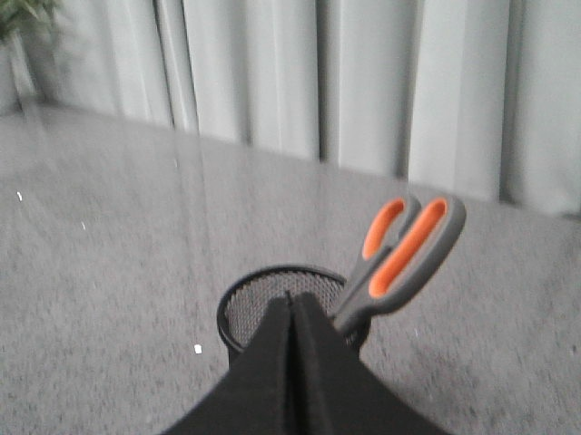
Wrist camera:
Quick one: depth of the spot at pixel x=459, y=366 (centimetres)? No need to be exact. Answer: 35 centimetres
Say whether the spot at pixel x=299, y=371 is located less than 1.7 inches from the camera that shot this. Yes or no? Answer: No
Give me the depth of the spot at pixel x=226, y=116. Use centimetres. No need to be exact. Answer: 83 centimetres
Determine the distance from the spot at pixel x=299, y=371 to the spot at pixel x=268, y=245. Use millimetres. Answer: 420 millimetres
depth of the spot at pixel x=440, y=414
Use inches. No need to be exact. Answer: 12 inches
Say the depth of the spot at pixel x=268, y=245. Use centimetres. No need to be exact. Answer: 51 centimetres
